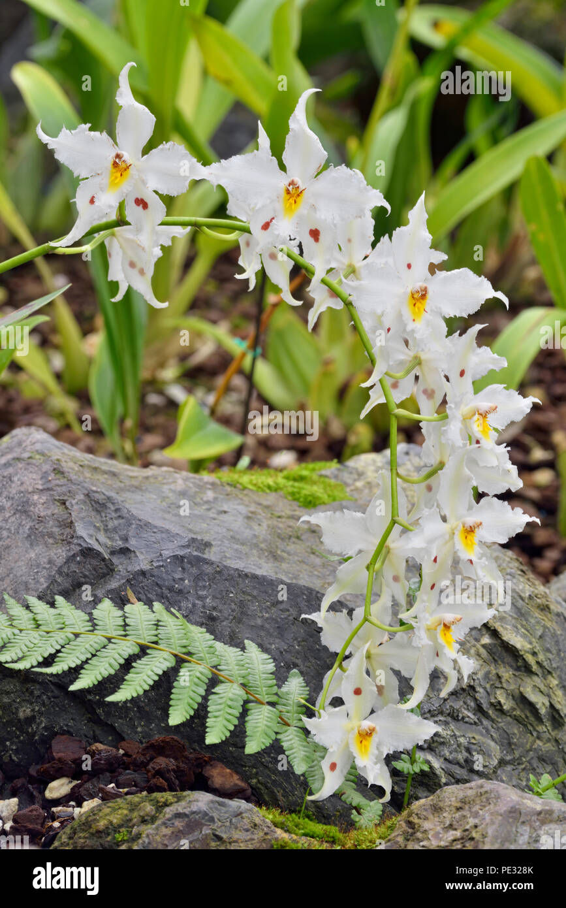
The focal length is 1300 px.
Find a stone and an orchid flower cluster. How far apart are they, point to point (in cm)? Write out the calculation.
Stone: pixel (170, 824), depth ≈ 60.5 cm
Orchid flower cluster: pixel (397, 363), depth ≈ 63.0 cm
Offset in the image plane ≈ 24.1 cm
Depth offset = 63.0 - 60.5 = 2.5 cm
Total distance = √(offset in the image plane² + depth offset²) = √(24.1² + 2.5²) = 24.2 cm
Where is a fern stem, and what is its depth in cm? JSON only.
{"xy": [162, 651], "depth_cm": 64.7}
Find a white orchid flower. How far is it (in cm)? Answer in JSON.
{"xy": [295, 193], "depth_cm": 60.1}
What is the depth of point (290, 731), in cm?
62.9
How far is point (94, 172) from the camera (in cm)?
59.9
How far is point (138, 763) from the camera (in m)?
0.68
